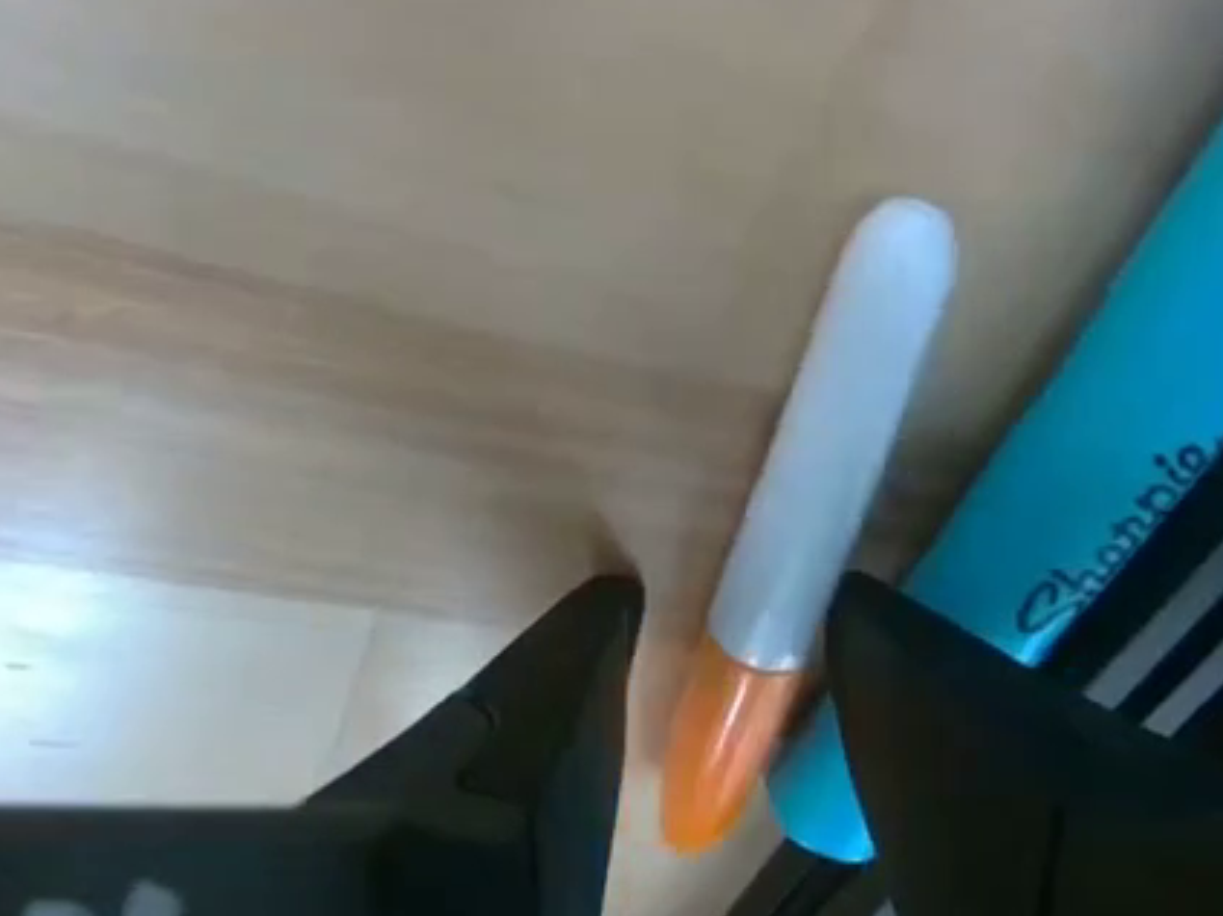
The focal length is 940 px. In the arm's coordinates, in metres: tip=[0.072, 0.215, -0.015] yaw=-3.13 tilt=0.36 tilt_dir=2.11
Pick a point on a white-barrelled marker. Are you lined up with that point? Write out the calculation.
White-barrelled marker: pixel (819, 507)
Going straight down, the gripper lands at: (726, 600)
Offset right in the image ~ 0.007 m
Offset up in the image ~ 0.019 m
Image right, in the arm's axes = (cos(yaw), sin(yaw)) = (cos(-3.13), sin(-3.13)) = (-1.000, -0.012)
Image up, in the arm's axes = (-sin(yaw), cos(yaw)) = (0.012, -1.000)
Move = offset right * image right + offset up * image up = 0.007 * (-1.000, -0.012) + 0.019 * (0.012, -1.000) = (-0.007, -0.019) m
New position = tip + move = (0.072, 0.215) + (-0.007, -0.019) = (0.065, 0.196) m
Distance to move = sqrt((-0.007)**2 + (-0.019)**2) = 0.02025 m
Lined up (within 0.02 m)? 0.02025 >= 0.02, so no
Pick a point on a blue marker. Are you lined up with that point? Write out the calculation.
Blue marker: pixel (1152, 411)
Going straight down, the gripper lands at: (726, 600)
Offset right in the image ~ 0.034 m
Offset up in the image ~ 0.033 m
Image right, in the arm's axes = (cos(yaw), sin(yaw)) = (cos(-3.13), sin(-3.13)) = (-1.000, -0.012)
Image up, in the arm's axes = (-sin(yaw), cos(yaw)) = (0.012, -1.000)
Move = offset right * image right + offset up * image up = 0.034 * (-1.000, -0.012) + 0.033 * (0.012, -1.000) = (-0.034, -0.033) m
New position = tip + move = (0.072, 0.215) + (-0.034, -0.033) = (0.038, 0.182) m
Distance to move = sqrt((-0.034)**2 + (-0.033)**2) = 0.047 m
Lined up (within 0.02 m)? 0.047 >= 0.02, so no
